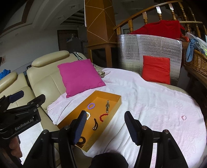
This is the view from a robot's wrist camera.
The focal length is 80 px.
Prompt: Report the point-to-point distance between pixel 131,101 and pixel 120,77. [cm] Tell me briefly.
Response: It's about 38.6 centimeters.

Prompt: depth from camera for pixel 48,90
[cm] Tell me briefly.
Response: I'd estimate 60.9 centimeters.

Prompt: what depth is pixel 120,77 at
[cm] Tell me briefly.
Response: Depth: 83.3 centimeters.

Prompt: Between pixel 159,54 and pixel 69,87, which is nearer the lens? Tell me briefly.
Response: Pixel 69,87 is nearer.

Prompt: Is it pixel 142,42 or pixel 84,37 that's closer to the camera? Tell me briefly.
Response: Pixel 142,42 is closer to the camera.

